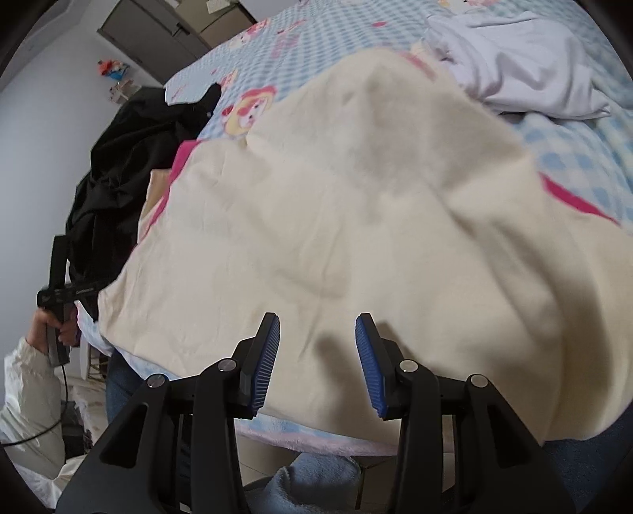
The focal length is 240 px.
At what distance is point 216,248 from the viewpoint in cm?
21.0

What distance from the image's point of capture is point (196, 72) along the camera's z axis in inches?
32.97

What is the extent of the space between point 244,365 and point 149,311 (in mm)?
229

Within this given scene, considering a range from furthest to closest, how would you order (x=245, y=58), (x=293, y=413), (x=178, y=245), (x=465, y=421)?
(x=245, y=58), (x=178, y=245), (x=293, y=413), (x=465, y=421)

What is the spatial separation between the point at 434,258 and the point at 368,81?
3.92 inches

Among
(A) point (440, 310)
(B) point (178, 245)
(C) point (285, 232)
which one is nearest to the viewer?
(A) point (440, 310)

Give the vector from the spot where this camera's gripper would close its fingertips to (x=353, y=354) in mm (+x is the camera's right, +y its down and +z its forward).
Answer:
(22, 20, 7)

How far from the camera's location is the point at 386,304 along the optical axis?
0.13 metres

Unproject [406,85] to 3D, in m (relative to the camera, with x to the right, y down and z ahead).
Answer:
(0.040, -0.077, 0.082)

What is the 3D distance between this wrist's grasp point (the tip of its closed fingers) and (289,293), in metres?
0.04

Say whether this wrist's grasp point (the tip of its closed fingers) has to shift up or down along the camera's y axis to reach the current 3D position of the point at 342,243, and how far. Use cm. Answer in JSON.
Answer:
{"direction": "up", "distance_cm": 4.7}

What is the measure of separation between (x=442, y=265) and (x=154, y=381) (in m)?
0.13

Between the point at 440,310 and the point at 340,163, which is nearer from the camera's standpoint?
the point at 440,310

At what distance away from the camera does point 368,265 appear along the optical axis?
142 millimetres

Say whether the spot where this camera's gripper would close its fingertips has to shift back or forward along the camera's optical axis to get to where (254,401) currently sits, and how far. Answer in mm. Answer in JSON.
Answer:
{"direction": "back", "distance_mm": 62}

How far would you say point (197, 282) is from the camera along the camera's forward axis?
209 millimetres

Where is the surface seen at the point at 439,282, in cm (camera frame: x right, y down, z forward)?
(6.1, 1.1, 10.9)

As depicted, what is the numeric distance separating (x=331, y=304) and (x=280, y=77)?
0.40 metres

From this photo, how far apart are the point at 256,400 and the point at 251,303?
11.0 cm

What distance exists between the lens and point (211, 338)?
7.19 inches

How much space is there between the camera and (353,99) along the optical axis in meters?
0.12

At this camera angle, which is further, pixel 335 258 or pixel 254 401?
pixel 335 258

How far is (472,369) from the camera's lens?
0.09 metres

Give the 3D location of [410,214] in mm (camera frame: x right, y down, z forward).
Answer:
(52, -24, 124)

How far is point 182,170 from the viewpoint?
27.0 centimetres

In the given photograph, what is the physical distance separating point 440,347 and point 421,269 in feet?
0.14
